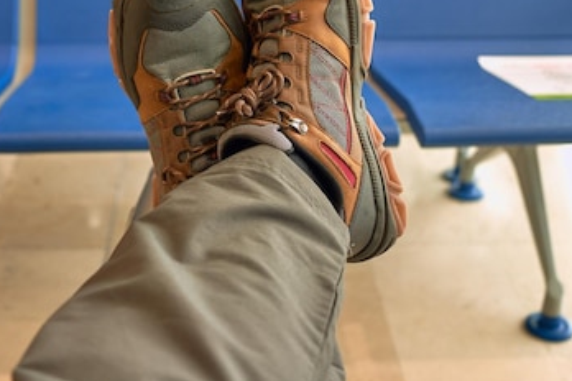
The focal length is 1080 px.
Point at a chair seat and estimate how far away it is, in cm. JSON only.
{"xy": [92, 107], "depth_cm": 113.4}
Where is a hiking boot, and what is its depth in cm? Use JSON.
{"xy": [313, 69], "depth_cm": 92.8}
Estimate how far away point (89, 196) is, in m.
1.470
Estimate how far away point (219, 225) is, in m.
0.733
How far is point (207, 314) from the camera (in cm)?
66.9
